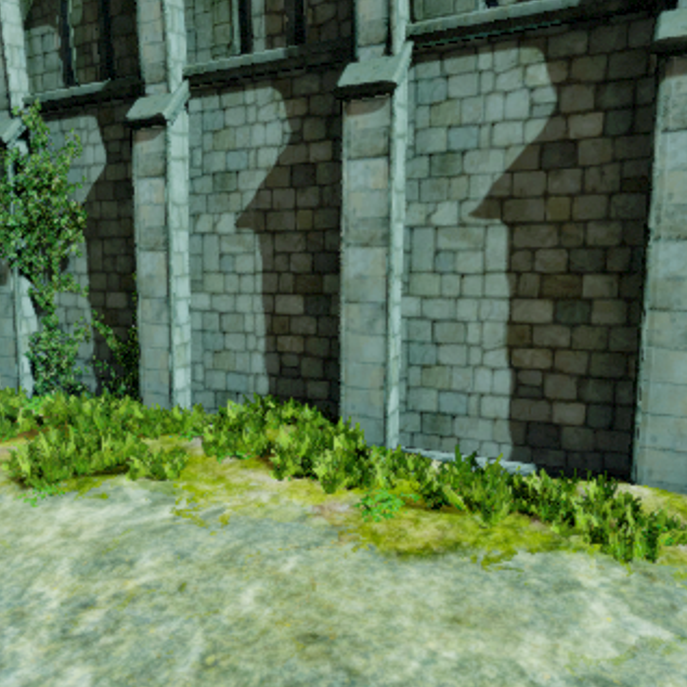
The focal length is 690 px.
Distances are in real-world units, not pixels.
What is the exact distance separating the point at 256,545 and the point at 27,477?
3.42m

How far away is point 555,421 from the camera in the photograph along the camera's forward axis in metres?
9.04

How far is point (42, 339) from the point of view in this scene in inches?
503

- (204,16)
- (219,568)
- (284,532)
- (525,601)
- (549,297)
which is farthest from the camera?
(204,16)

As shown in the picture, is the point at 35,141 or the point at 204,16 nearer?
the point at 204,16

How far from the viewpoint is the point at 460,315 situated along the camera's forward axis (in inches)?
373

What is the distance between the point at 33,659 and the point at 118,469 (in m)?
3.59

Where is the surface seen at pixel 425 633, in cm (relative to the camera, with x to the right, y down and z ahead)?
(58, 212, 505)

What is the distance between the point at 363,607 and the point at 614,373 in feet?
15.9

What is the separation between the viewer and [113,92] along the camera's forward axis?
38.1 ft

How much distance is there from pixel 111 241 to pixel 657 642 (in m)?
10.2

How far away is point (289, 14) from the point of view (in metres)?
10.2

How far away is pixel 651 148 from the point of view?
7943 millimetres

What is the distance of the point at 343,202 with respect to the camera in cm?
948

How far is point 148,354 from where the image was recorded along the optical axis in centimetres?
1119

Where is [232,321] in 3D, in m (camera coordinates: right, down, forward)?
(-1.81, -0.34, 11.01)

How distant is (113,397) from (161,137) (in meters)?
4.22

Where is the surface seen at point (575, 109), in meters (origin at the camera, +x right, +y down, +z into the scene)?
(2.73, -2.79, 8.71)

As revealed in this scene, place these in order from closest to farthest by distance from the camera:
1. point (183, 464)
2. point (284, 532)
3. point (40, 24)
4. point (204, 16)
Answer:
point (284, 532) < point (183, 464) < point (204, 16) < point (40, 24)

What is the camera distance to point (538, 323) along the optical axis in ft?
29.7

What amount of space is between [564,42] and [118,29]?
7189 millimetres

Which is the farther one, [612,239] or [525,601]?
[612,239]

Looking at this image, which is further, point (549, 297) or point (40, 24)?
point (40, 24)
